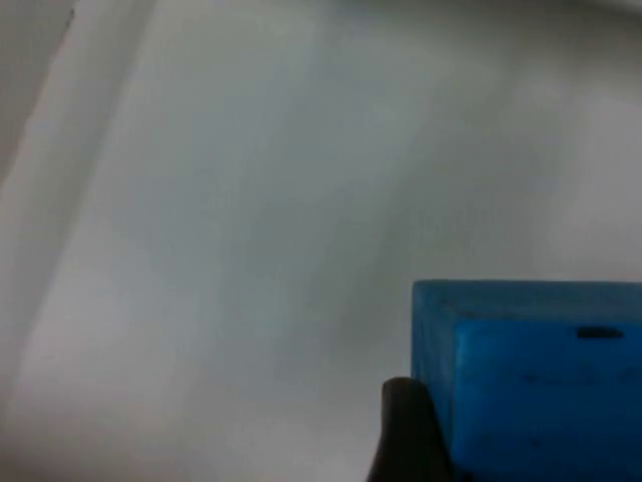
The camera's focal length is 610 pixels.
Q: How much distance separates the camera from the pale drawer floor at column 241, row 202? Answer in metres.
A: 0.212m.
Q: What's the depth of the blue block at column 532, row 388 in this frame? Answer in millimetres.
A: The camera is 88mm from the blue block at column 532, row 388.
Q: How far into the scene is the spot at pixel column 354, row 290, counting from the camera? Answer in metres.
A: I'd estimate 0.209m.
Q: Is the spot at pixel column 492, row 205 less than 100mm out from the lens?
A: nope
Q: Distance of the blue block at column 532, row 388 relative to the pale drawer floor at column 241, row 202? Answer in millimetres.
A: They're about 141mm apart.
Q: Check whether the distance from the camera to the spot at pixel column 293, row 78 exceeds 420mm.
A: nope
